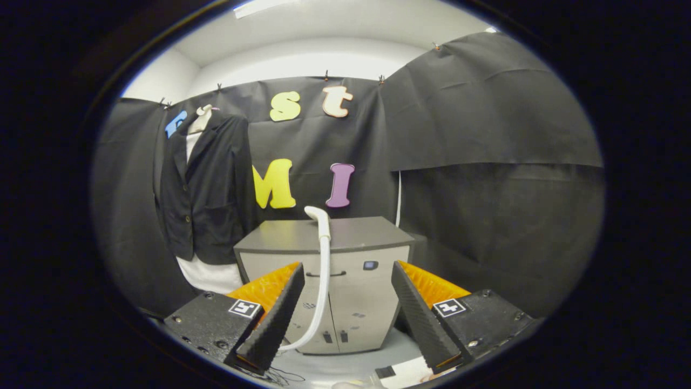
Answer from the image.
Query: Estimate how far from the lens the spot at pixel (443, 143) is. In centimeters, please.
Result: 58.3 centimeters
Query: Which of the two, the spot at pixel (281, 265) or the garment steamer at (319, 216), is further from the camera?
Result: The garment steamer at (319, 216)
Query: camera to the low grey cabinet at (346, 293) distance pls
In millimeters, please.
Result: 474 millimeters
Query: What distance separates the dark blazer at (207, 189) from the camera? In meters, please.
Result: 0.442 meters
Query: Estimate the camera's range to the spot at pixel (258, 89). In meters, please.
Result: 0.833 meters
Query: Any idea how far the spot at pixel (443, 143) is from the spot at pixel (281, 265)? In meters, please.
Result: 0.738 meters
